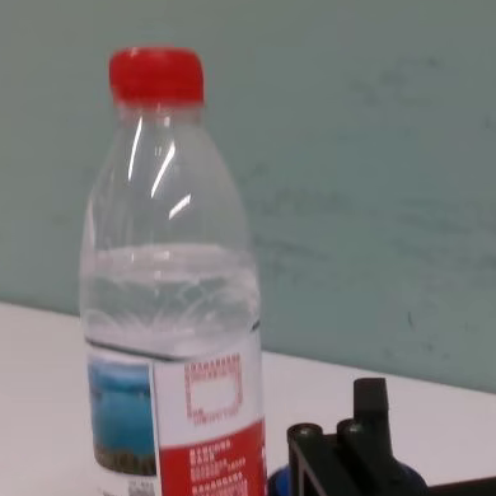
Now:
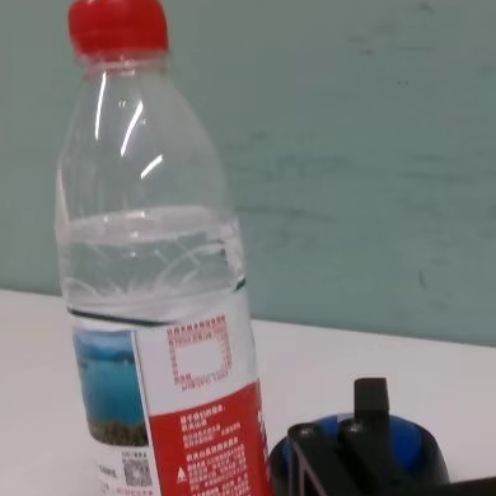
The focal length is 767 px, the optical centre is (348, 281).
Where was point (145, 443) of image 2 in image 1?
[153, 473]
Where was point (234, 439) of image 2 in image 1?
[239, 474]
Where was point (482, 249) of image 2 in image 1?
[474, 297]
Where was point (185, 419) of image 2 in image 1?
[194, 452]
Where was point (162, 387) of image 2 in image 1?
[174, 420]
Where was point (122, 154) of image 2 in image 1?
[152, 195]
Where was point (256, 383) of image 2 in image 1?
[262, 420]
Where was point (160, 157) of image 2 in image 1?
[188, 198]
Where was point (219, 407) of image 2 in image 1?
[227, 443]
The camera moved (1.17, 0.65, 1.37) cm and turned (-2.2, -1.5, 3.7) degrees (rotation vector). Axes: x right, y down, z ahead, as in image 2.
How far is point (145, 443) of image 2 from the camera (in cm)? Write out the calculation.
Same point in image 1: (153, 473)
Lens distortion: small
Corrected for the turn = (153, 473) rotated by (2.2, 1.5, -3.7) degrees = (188, 452)
Parallax in x = 188 − 145 = 43 px
Pixels from centre = 188 − 348 = -160 px
Depth = (focal length × move right − pixels from centre × move ahead) / parallax = (767 × 1.17 − (-160) × 1.37) / 43 = (897.39 − (-219.2)) / 43 = 1116.59 / 43 = 26.0 cm
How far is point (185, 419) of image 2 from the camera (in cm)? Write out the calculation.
Same point in image 1: (194, 452)
Lens distortion: small
Corrected for the turn = (194, 452) rotated by (2.2, 1.5, -3.7) degrees = (226, 429)
Parallax in x = 226 − 185 = 41 px
Pixels from centre = 226 − 348 = -122 px
Depth = (focal length × move right − pixels from centre × move ahead) / parallax = (767 × 1.17 − (-122) × 1.37) / 41 = (897.39 − (-167.14)) / 41 = 1064.53 / 41 = 26.0 cm
